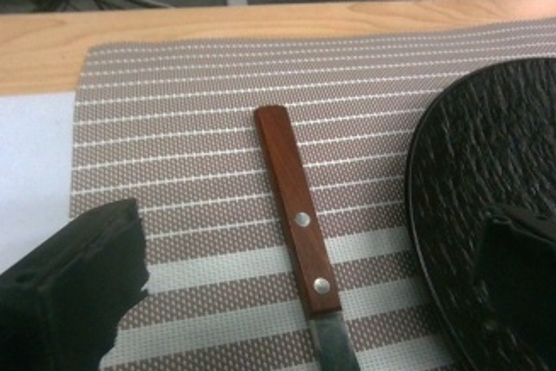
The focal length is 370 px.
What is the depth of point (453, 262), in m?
0.133
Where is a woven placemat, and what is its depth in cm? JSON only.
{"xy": [211, 351], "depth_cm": 12.8}
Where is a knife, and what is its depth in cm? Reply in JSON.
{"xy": [330, 332], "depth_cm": 12.9}
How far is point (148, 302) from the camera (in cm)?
13.5
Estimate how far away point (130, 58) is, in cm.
20.5
